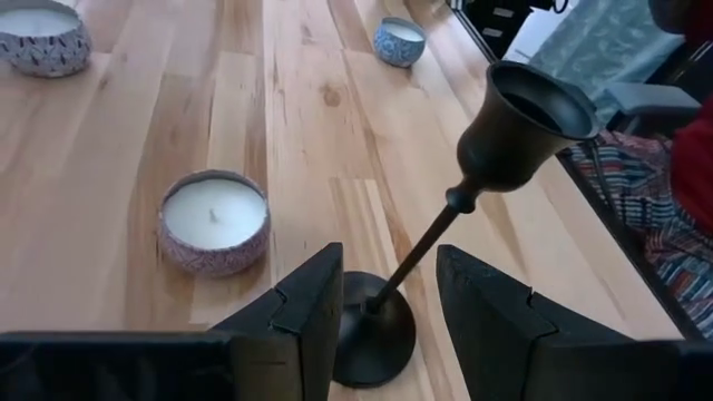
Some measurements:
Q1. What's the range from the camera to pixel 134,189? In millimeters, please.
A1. About 240 mm from the camera.

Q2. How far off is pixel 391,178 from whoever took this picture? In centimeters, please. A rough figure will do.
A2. The camera is 31 cm from pixel 391,178.

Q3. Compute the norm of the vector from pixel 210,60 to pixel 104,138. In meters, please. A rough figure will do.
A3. Around 0.14 m, point to point.

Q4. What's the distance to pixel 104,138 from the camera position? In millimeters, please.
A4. Pixel 104,138 sits about 260 mm away.

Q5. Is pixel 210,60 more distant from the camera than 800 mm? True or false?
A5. false

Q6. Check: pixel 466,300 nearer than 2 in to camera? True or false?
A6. false

